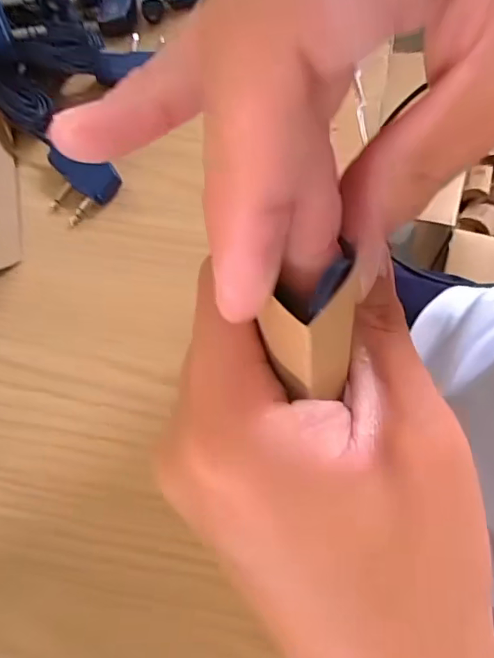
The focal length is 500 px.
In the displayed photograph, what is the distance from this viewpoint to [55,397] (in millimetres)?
198

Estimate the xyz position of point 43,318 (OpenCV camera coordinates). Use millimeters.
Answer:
(-84, -4, 211)

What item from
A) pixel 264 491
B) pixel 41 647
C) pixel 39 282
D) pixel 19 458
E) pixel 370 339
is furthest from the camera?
pixel 39 282

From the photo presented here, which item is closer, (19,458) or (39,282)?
(19,458)

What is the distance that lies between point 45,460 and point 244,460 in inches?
4.51

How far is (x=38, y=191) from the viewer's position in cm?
23.9

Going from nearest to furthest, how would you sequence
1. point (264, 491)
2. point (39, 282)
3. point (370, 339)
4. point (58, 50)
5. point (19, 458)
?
point (264, 491) < point (370, 339) < point (19, 458) < point (39, 282) < point (58, 50)

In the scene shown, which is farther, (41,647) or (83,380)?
(83,380)

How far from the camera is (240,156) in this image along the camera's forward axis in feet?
0.273

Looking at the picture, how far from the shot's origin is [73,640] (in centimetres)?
16.2

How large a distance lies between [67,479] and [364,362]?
0.403ft

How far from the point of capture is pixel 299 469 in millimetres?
105

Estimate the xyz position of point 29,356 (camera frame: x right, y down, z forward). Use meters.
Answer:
(-0.088, 0.012, 0.205)

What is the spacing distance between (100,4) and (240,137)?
0.258 m

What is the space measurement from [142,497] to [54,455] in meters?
0.038

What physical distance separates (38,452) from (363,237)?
14.6 cm

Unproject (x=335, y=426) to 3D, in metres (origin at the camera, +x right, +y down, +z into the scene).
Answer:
(0.020, 0.022, 0.111)

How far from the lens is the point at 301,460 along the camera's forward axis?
10.5cm

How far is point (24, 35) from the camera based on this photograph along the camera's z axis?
0.770ft

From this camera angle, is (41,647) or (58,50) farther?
(58,50)

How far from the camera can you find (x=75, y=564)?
172 mm

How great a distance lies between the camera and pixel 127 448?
0.186 meters

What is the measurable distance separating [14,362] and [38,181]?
90 millimetres
